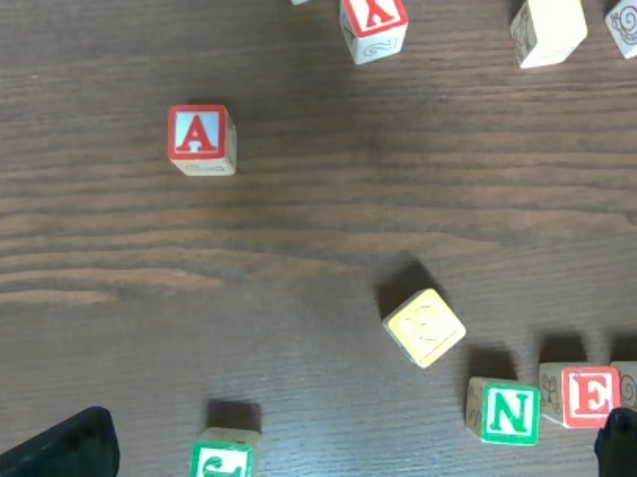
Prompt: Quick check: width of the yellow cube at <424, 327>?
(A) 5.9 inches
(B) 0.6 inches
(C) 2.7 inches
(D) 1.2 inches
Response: D

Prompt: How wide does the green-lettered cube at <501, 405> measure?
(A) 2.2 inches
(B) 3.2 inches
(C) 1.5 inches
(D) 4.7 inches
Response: C

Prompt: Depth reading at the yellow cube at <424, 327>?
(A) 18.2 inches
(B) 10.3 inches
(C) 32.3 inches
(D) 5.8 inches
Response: B

